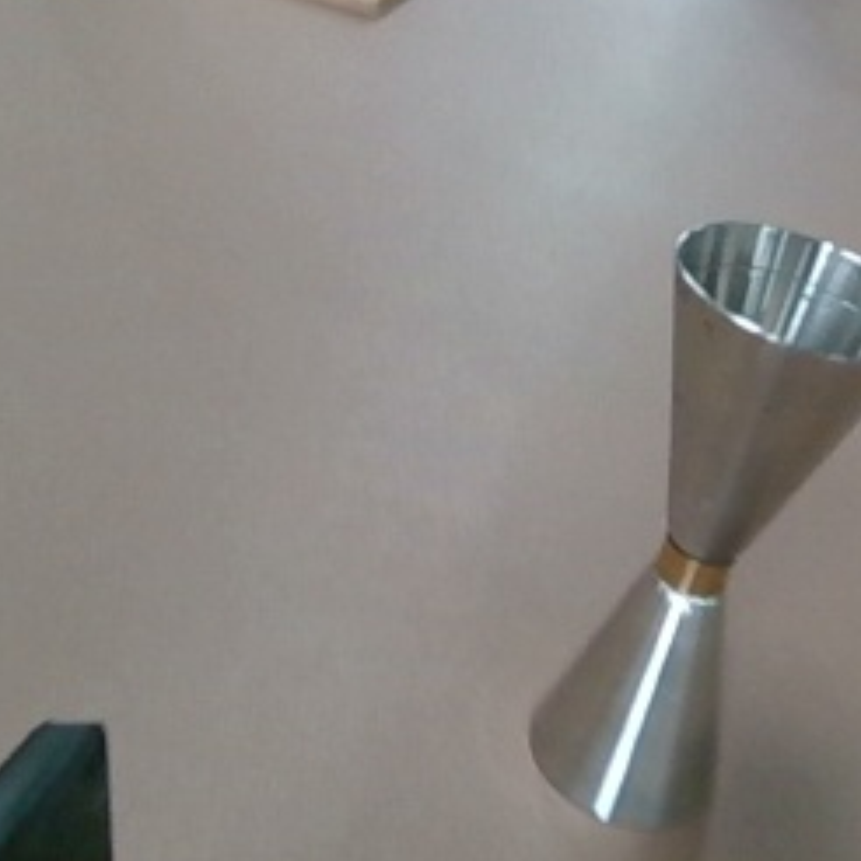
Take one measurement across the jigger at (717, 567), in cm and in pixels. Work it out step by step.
Actual span ≈ 12.4 cm
Edge pixels: (638, 828), (818, 239)
Span in pixels = √((818 − 638)² + (828 − 239)²) = 616 px
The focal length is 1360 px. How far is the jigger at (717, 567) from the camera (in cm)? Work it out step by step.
Distance = focal length × actual span ÷ span in pixels = 1360 × 12.4 ÷ 616 = 27.4 cm
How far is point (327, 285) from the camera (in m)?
0.43
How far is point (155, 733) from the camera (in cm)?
25.8
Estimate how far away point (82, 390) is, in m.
0.35
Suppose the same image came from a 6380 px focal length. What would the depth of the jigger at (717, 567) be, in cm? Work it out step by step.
Distance = focal length × actual span ÷ span in pixels = 6380 × 12.4 ÷ 616 = 128.4 cm
